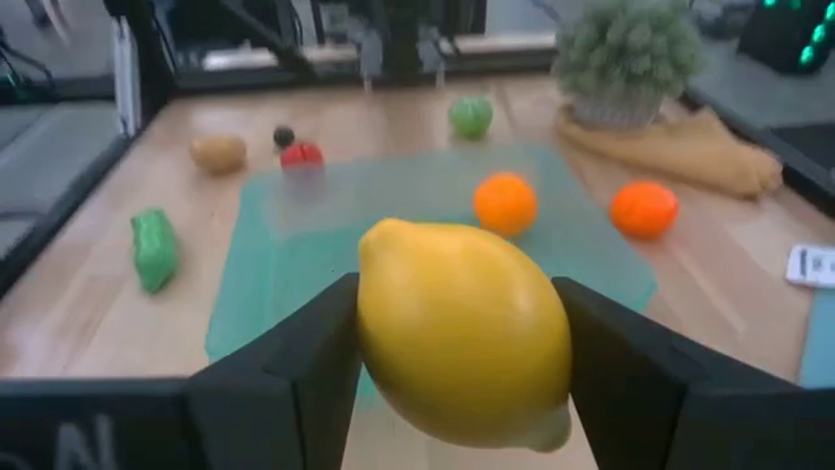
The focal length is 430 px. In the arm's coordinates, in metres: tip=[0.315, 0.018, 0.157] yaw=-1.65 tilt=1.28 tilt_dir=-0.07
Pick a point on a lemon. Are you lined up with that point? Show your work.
Lemon: at (463, 333)
Spot straight below the gripper: (457, 304)
Offset right in the image ≈ -0.001 m
Offset up in the image ≈ -0.026 m
Image right, in the arm's axes = (cos(yaw), sin(yaw)) = (cos(-1.65), sin(-1.65)) = (-0.079, -0.997)
Image up, in the arm's axes = (-sin(yaw), cos(yaw)) = (0.997, -0.079)
Move = offset right × image right + offset up × image up = -0.001 × (-0.079, -0.997) + (-0.026) × (0.997, -0.079) = (-0.026, 0.003) m
New position = tip + move = (0.315, 0.018) + (-0.026, 0.003) = (0.289, 0.021) m
Distance to move = √((-0.026)² + 0.003²) = 0.026 m
Lined up (within 0.02 m)? 0.026 ≥ 0.02, so no
